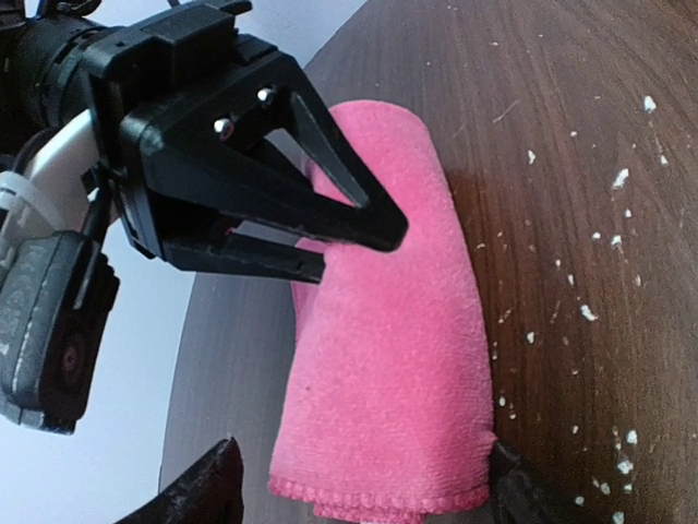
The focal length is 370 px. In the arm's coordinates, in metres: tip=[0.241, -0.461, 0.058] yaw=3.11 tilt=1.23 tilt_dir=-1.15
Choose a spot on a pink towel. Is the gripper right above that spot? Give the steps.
Pink towel: pixel (386, 437)
Where the gripper would land: (362, 463)
Error right in the image ≈ 0.017 m
Error up in the image ≈ 0.006 m
Image right, in the arm's axes = (cos(yaw), sin(yaw)) = (cos(3.11), sin(3.11)) = (-1.000, 0.032)
Image up, in the arm's axes = (-sin(yaw), cos(yaw)) = (-0.032, -1.000)
Move = error right * image right + error up * image up = 0.017 * (-1.000, 0.032) + 0.006 * (-0.032, -1.000) = (-0.017, -0.005) m
New position = tip + move = (0.241, -0.461) + (-0.017, -0.005) = (0.224, -0.466) m
Length of the move = sqrt((-0.017)^2 + (-0.005)^2) = 0.018 m
Lined up (within 0.02 m)? 0.018 < 0.02, so yes
